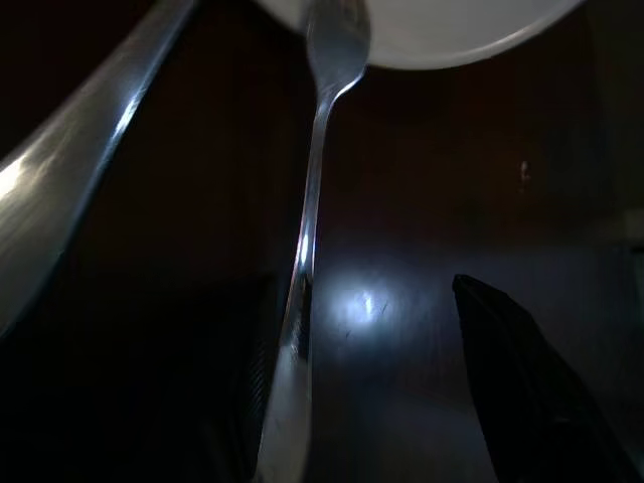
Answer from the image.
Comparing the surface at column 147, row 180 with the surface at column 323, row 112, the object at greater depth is the surface at column 323, row 112.
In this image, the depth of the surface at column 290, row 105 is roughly 4.6 inches.
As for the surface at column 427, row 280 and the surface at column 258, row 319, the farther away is the surface at column 427, row 280.
